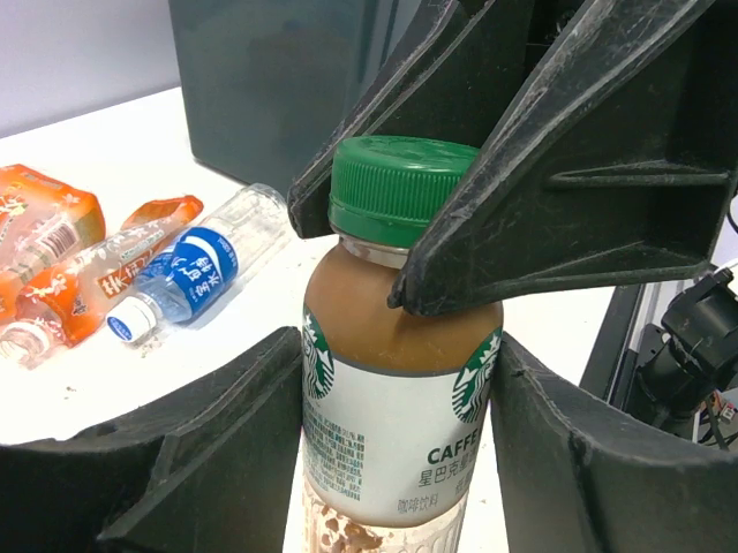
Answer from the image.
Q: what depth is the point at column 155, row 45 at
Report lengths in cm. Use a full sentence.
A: Measured from the camera, the point at column 155, row 45 is 72.8 cm away.
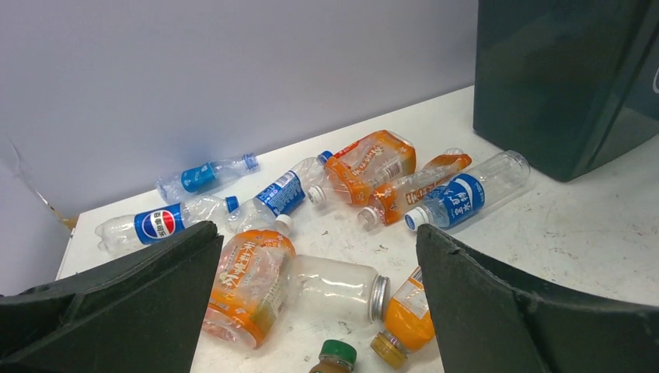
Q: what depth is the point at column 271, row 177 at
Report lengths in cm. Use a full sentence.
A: Measured from the camera, the point at column 271, row 177 is 67.3 cm away.
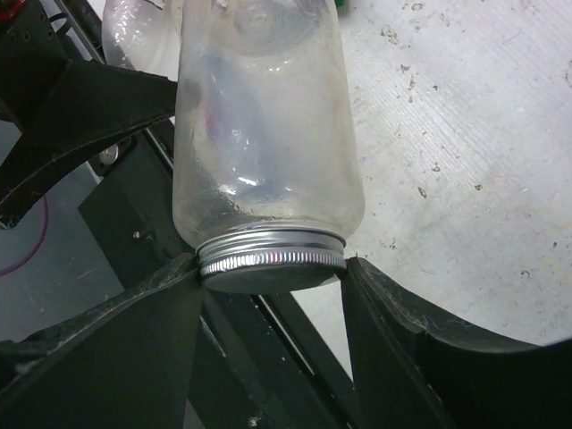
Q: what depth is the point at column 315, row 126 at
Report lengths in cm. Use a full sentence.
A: Measured from the camera, the point at column 315, row 126 is 13.3 cm away.
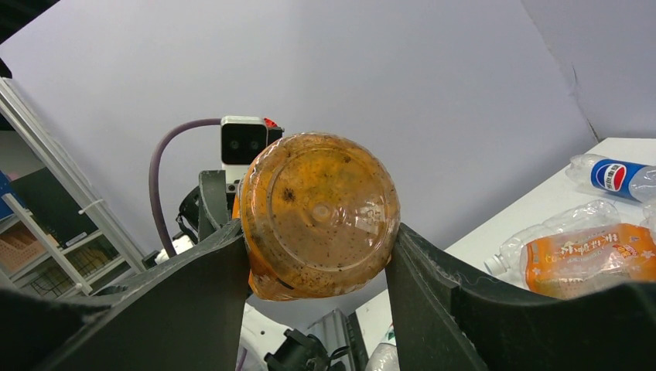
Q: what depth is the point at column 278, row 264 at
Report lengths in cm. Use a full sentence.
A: Measured from the camera, the point at column 278, row 264 is 10.4 cm away.
